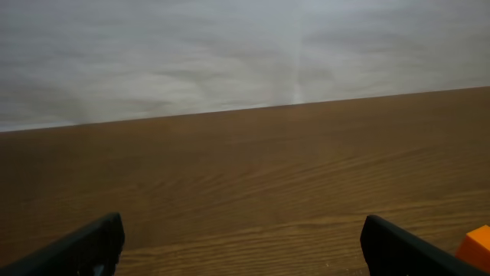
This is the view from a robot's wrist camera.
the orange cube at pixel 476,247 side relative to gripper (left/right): right
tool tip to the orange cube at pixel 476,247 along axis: 3.5 inches
